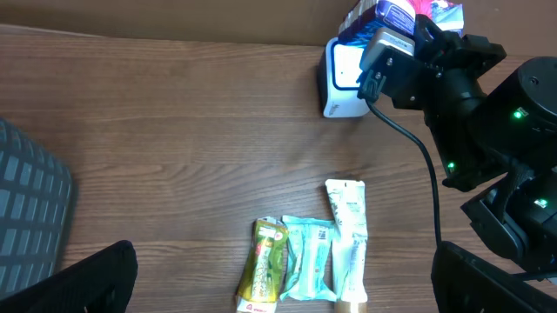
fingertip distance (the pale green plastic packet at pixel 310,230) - 362 millimeters
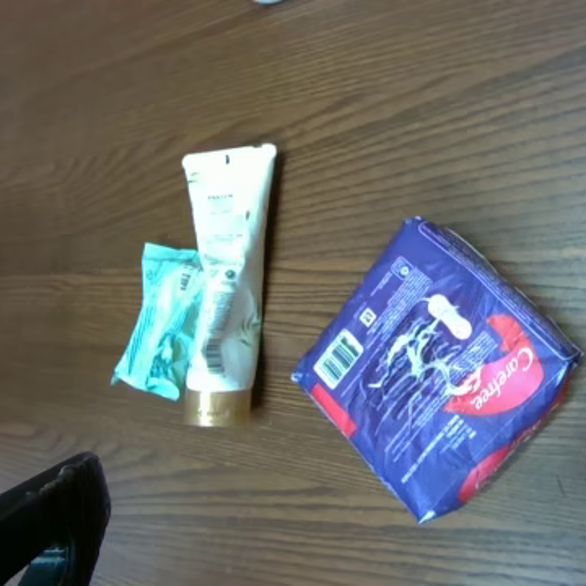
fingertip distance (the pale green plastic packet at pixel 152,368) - 348 millimeters
